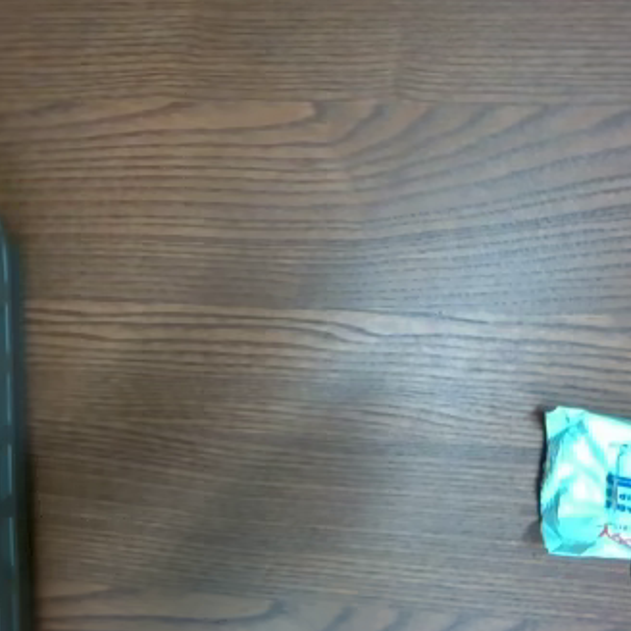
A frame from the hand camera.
> How much further along its pointing direction must the tool tip go to reach the level of the wipes pack seen at [622, 460]?
6.9 in
> How far sideways must you move the gripper to be aligned with the wipes pack seen at [622, 460]?
right by 7.0 in
